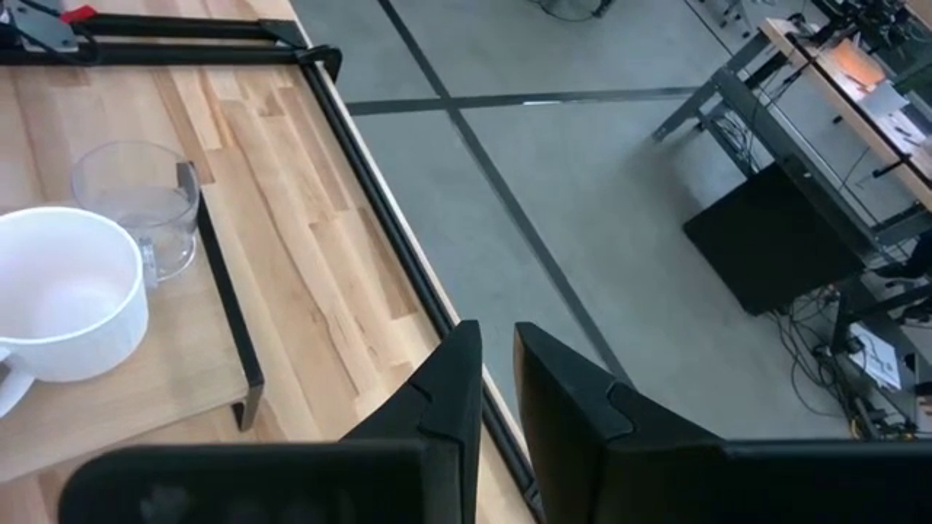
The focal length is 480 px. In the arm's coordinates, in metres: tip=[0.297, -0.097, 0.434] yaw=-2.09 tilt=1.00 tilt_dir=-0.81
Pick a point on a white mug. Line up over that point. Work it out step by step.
White mug: pixel (73, 283)
Where the gripper would land: (283, 514)
Offset right in the image ≈ -0.173 m
Offset up in the image ≈ 0.106 m
Image right, in the arm's axes = (cos(yaw), sin(yaw)) = (cos(-2.09), sin(-2.09)) = (-0.496, -0.868)
Image up, in the arm's axes = (-sin(yaw), cos(yaw)) = (0.868, -0.496)
Move = offset right × image right + offset up × image up = -0.173 × (-0.496, -0.868) + 0.106 × (0.868, -0.496) = (0.178, 0.098) m
New position = tip + move = (0.297, -0.097) + (0.178, 0.098) = (0.475, 0.001) m
Distance to move = √(0.178² + 0.098²) = 0.203 m
Lined up to begin with (within 0.02 m)? 0.203 ≥ 0.02, so no
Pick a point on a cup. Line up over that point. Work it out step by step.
Cup: pixel (134, 179)
Where the gripper would land: (283, 514)
Offset right in the image ≈ -0.168 m
Offset up in the image ≈ 0.195 m
Image right, in the arm's axes = (cos(yaw), sin(yaw)) = (cos(-2.09), sin(-2.09)) = (-0.496, -0.868)
Image up, in the arm's axes = (-sin(yaw), cos(yaw)) = (0.868, -0.496)
Move = offset right × image right + offset up × image up = -0.168 × (-0.496, -0.868) + 0.195 × (0.868, -0.496) = (0.253, 0.049) m
New position = tip + move = (0.297, -0.097) + (0.253, 0.049) = (0.550, -0.048) m
Distance to move = √(0.253² + 0.049²) = 0.258 m
Lined up to begin with (within 0.02 m)? 0.258 ≥ 0.02, so no
